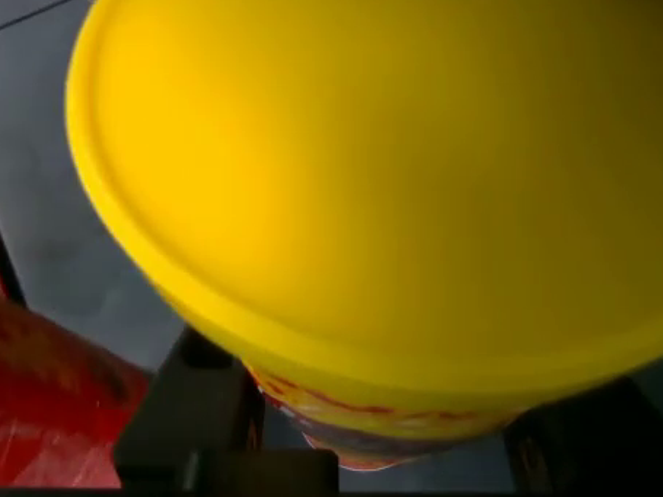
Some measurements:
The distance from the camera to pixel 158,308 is 0.270 metres.
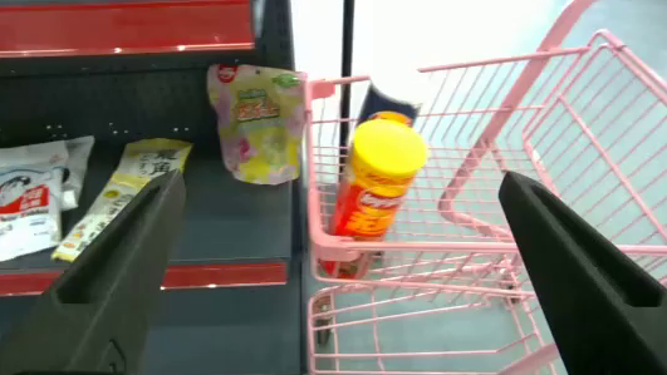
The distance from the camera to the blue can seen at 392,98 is 0.448 metres.
